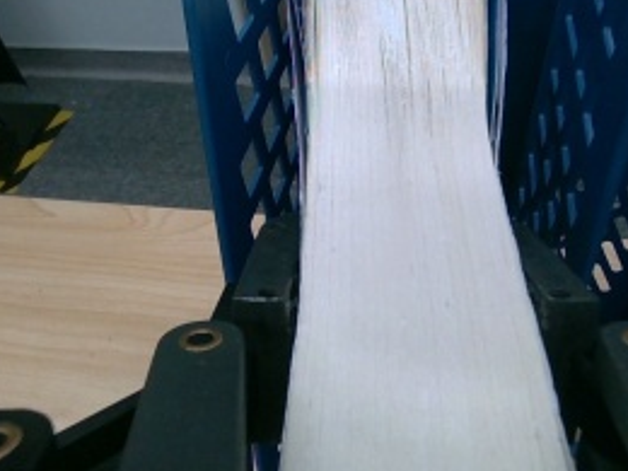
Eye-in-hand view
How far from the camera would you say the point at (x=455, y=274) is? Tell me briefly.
Maybe 8.0 cm.

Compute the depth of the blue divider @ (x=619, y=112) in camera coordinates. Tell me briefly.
Close to 9.7 cm.

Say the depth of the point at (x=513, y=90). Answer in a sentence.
Its depth is about 18.8 cm.

